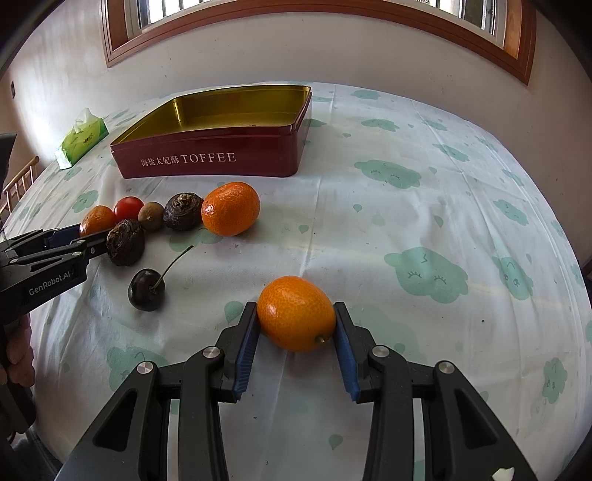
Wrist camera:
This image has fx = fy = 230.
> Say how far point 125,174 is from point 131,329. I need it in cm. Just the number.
20.3
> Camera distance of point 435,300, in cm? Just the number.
13.1
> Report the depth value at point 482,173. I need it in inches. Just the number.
9.3
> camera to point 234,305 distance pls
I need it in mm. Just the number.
132
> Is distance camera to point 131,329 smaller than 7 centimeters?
No
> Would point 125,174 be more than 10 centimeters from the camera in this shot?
Yes
